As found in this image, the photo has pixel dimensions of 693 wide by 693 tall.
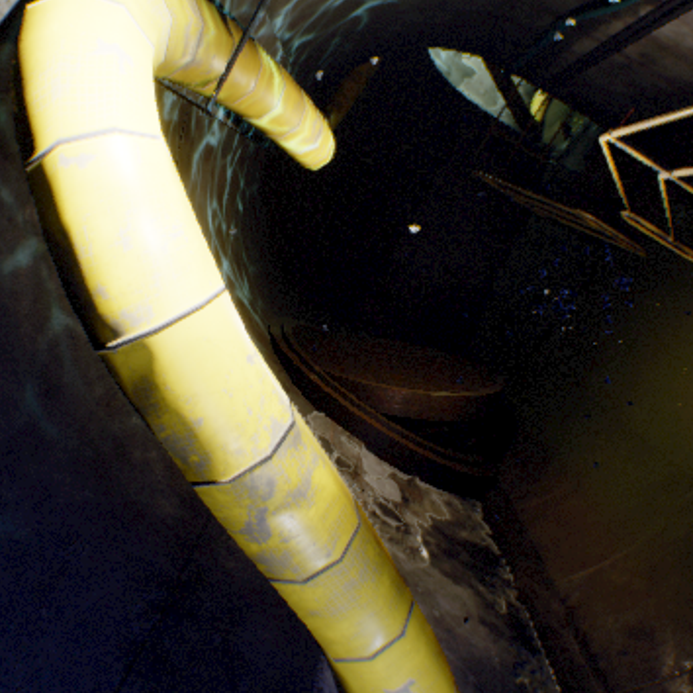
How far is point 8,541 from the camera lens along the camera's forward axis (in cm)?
251

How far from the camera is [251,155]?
24.3 feet

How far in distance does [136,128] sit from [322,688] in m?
2.84

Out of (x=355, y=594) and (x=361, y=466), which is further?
(x=361, y=466)

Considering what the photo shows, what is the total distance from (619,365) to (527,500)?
1.98 m

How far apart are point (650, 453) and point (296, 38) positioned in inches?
199

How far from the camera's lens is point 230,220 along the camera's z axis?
6674 millimetres

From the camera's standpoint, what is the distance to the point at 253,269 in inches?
301

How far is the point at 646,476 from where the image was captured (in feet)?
18.3

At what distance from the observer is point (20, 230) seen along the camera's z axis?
2637 mm

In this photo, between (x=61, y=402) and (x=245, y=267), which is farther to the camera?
(x=245, y=267)

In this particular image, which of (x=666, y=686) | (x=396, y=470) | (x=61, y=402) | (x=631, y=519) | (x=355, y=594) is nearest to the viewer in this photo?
(x=355, y=594)

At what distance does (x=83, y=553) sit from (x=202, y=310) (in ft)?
5.54

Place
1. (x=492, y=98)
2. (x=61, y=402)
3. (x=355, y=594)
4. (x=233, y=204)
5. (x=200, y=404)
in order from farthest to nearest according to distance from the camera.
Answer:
(x=492, y=98) > (x=233, y=204) > (x=61, y=402) > (x=355, y=594) > (x=200, y=404)

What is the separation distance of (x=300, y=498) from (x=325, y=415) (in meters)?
4.12

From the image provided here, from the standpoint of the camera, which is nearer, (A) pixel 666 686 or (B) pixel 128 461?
(B) pixel 128 461

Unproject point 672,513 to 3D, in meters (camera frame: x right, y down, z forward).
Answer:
(2.46, 1.28, 5.06)

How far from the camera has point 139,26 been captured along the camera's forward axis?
1.91 metres

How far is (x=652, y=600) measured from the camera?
4595mm

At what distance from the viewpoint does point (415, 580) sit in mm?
4275

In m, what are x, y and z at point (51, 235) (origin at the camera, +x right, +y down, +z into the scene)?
(-0.81, -0.30, 1.64)

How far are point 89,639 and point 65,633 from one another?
0.37ft

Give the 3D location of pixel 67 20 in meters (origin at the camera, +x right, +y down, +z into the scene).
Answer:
(-0.79, -0.91, 1.69)
